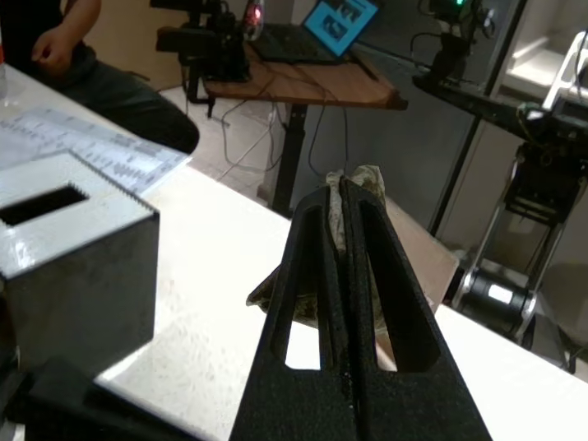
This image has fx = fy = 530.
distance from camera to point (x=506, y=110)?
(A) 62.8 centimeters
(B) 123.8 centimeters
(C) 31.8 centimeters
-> B
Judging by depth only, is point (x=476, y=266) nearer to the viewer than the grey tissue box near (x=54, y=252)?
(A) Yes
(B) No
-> B
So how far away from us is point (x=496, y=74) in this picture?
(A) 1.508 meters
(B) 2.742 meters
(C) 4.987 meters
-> A
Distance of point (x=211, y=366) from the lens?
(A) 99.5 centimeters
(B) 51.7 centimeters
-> B
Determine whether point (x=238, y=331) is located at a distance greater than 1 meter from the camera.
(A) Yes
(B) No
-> B
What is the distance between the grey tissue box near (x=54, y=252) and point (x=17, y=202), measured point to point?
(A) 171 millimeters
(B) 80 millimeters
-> B
